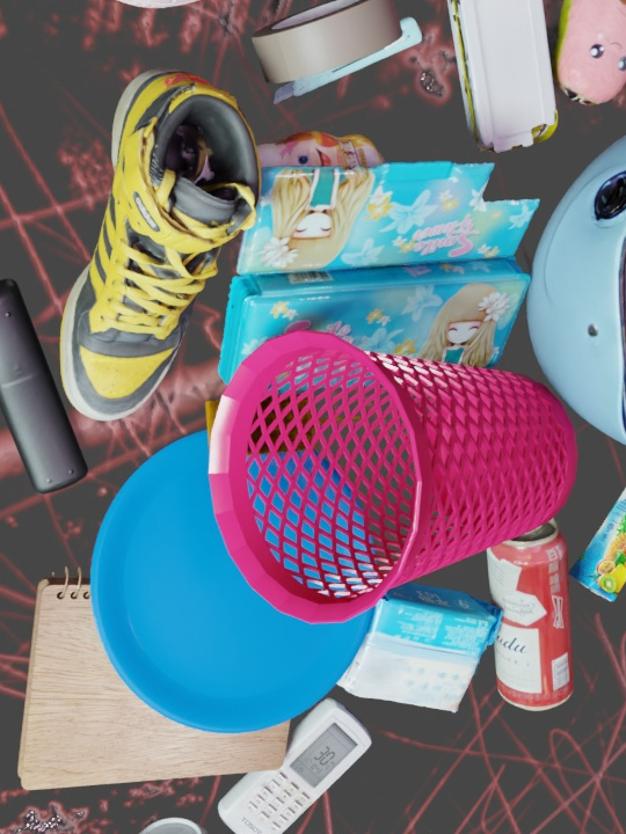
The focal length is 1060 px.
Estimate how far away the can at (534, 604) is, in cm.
91.8
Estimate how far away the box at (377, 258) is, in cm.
75.0
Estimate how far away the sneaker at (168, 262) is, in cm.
67.3
